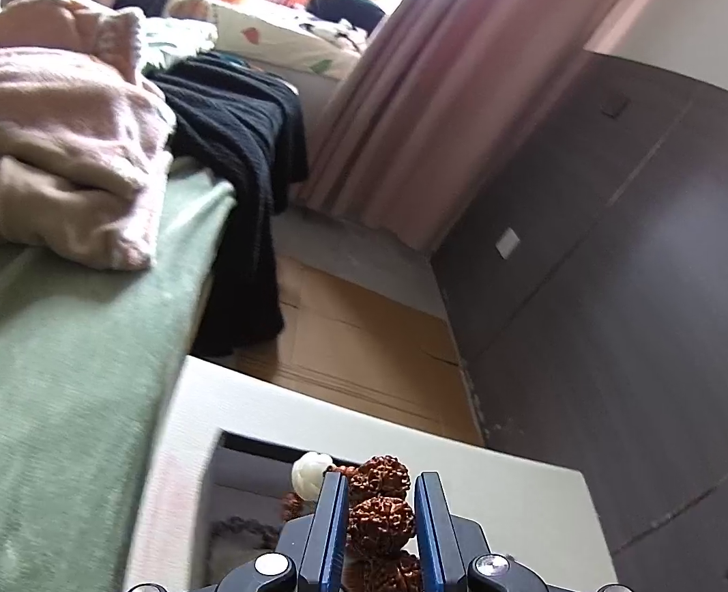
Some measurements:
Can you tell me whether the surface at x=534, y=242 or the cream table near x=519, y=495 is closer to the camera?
The cream table near x=519, y=495.
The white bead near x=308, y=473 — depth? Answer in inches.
5.3in.
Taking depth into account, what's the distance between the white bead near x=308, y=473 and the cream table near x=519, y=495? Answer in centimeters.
29.6cm.
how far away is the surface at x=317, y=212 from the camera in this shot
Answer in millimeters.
1654mm.
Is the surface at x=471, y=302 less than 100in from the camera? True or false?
True.
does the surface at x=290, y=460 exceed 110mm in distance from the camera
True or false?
True.
